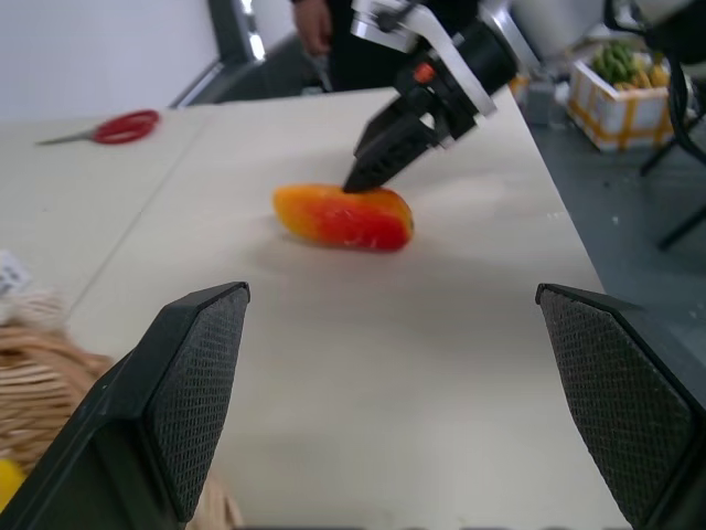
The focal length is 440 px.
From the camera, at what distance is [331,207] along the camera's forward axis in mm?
320

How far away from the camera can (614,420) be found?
0.073m

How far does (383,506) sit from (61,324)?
16.2 centimetres

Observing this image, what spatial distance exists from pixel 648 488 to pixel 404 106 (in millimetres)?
268

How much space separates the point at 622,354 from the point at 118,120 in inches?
27.28

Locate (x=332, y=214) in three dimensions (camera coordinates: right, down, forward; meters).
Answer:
(-0.015, -0.038, 0.320)

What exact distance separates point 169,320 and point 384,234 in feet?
0.831

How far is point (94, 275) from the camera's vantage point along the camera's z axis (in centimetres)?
35.5

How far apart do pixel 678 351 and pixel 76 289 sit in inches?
15.28

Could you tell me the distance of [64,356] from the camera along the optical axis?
0.165m

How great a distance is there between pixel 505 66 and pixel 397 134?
0.079 metres

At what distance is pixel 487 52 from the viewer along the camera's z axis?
0.888ft

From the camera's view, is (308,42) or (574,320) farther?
(308,42)

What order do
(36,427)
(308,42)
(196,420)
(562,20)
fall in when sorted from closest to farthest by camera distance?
(196,420), (36,427), (562,20), (308,42)

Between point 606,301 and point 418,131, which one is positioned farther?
point 418,131

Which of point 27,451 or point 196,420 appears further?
point 27,451

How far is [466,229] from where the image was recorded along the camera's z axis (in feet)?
1.134

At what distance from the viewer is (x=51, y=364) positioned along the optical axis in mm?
170

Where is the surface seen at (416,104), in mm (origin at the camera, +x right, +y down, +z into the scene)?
(41, -105, 281)

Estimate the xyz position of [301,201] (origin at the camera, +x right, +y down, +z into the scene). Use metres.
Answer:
(-0.039, -0.049, 0.330)

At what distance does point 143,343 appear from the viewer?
69mm

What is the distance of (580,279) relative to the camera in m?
0.292

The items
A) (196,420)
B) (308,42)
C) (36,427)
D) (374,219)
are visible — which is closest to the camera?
(196,420)
